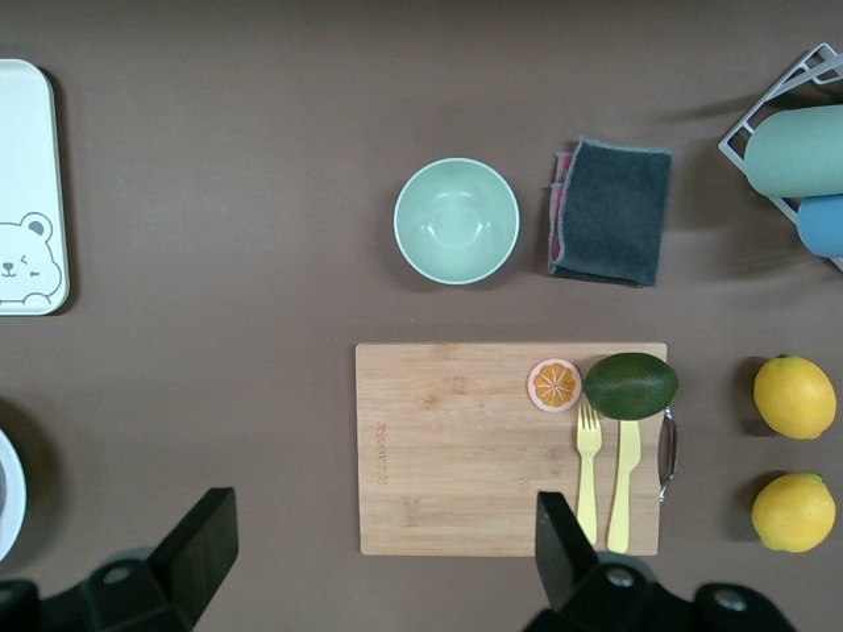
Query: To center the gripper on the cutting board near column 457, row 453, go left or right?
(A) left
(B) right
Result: B
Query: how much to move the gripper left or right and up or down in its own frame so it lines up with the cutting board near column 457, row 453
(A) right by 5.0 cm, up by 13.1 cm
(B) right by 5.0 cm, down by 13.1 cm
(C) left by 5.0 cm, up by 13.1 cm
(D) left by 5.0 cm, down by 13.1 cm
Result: B
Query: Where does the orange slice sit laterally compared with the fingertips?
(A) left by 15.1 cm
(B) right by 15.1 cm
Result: B
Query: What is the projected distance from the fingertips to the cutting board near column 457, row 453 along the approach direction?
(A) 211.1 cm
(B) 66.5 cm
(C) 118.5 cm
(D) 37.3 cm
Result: D
